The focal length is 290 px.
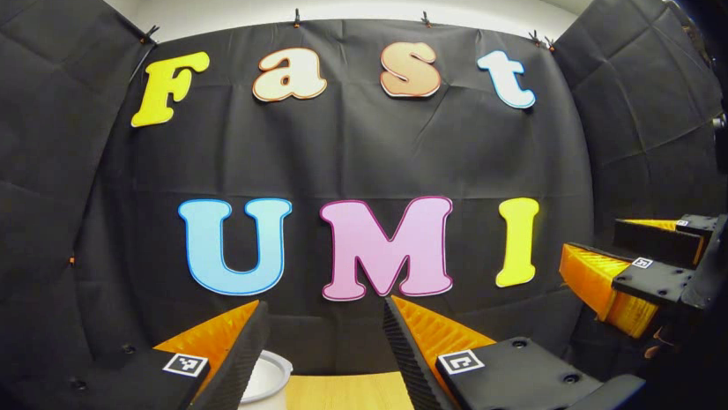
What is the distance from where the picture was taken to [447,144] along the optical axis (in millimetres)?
753

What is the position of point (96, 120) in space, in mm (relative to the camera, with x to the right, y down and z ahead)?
(-884, -305, 580)

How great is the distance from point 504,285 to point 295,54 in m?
0.996

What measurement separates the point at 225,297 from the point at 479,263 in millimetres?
693

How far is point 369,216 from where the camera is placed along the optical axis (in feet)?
2.314

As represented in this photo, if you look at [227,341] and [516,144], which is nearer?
[227,341]

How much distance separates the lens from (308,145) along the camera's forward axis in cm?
69.6

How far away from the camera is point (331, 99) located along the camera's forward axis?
71.9cm

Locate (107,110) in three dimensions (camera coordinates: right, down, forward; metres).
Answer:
(-0.883, -0.360, 0.624)

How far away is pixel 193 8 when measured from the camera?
1149 mm

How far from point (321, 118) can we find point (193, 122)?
0.385m

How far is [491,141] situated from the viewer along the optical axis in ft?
2.479

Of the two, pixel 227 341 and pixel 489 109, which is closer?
pixel 227 341

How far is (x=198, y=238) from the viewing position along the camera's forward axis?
2.122 ft

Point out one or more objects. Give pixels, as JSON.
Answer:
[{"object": "wooden desktop", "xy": [335, 398]}, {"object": "white garbage bin", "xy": [267, 406]}]

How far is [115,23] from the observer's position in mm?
507

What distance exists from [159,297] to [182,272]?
0.135 m
